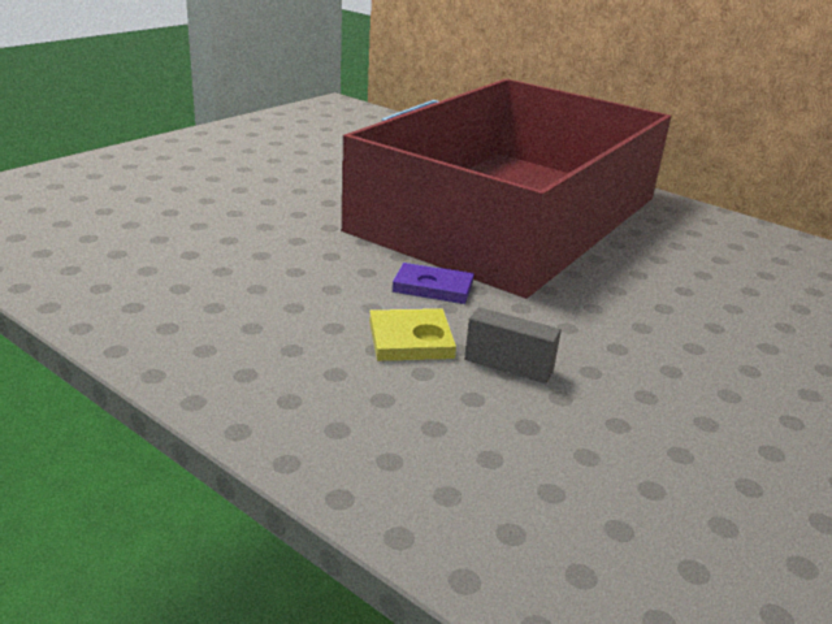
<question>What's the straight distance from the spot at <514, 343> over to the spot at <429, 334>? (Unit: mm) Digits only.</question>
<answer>83</answer>
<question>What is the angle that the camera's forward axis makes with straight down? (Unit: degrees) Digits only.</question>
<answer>60</answer>
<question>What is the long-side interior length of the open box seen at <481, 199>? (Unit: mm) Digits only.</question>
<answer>323</answer>
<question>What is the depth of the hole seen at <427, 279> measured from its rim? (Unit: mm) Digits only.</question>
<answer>4</answer>
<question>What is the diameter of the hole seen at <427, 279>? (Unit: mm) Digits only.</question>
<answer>18</answer>
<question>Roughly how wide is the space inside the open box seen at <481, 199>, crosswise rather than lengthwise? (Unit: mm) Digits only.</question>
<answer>210</answer>
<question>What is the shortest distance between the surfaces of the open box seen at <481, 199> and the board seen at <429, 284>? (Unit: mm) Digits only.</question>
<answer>8</answer>
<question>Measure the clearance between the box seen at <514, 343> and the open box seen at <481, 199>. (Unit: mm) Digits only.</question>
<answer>103</answer>
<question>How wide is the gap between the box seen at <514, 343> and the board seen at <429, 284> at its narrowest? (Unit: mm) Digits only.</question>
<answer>72</answer>
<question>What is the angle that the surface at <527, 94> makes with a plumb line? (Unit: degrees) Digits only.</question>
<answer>0</answer>
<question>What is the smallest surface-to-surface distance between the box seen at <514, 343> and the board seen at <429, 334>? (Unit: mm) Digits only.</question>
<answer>7</answer>
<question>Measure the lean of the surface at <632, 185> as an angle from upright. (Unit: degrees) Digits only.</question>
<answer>0</answer>
